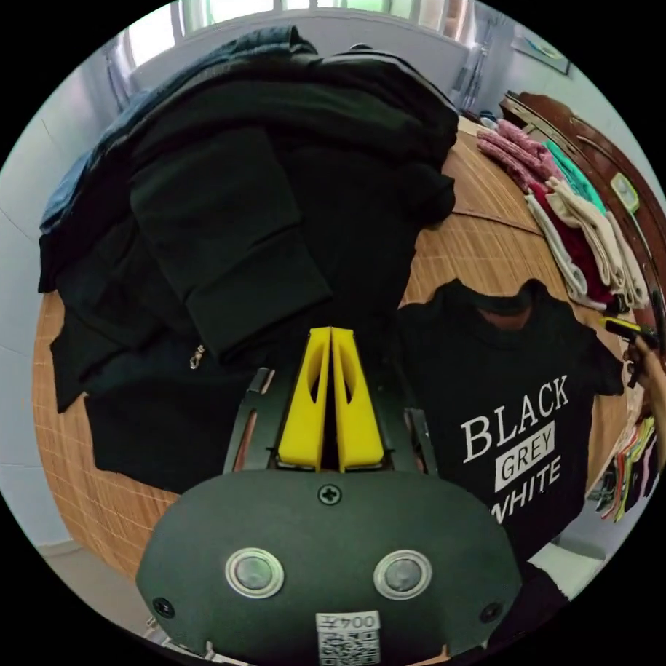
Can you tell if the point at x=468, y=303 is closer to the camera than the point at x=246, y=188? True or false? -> false
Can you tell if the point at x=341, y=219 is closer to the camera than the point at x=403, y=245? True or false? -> true
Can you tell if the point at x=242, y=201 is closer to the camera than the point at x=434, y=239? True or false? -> true
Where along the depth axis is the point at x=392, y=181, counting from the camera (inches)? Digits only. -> 8.9
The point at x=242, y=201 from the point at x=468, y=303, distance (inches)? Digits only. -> 12.4
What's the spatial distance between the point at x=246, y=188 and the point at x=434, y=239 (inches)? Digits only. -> 11.5
